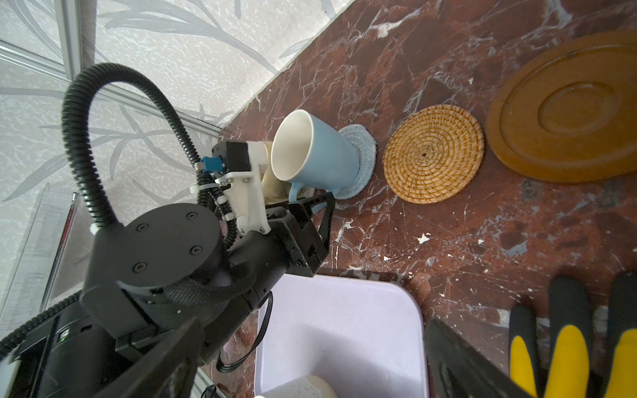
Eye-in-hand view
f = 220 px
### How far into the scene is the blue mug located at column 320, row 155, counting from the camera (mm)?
255 mm

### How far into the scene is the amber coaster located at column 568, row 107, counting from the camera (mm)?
177 mm

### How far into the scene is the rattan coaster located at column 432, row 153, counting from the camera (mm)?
251 mm

